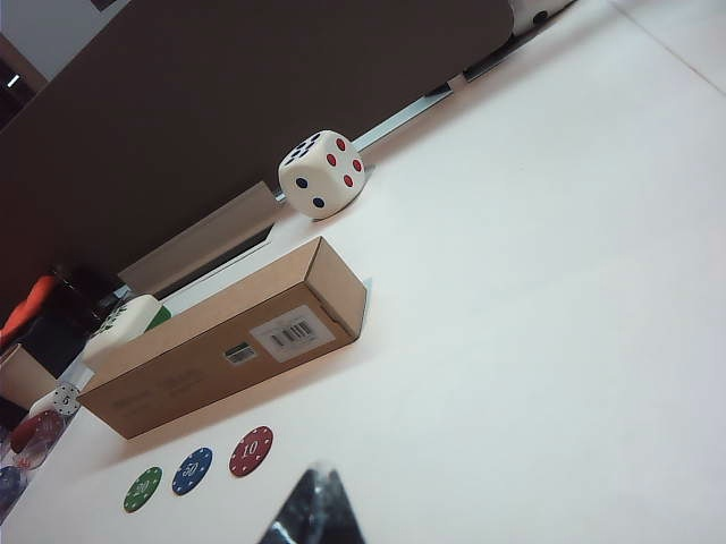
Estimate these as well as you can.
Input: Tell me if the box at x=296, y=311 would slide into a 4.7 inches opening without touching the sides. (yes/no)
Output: Yes
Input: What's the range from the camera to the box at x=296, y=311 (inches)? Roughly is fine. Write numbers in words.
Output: Sixteen inches
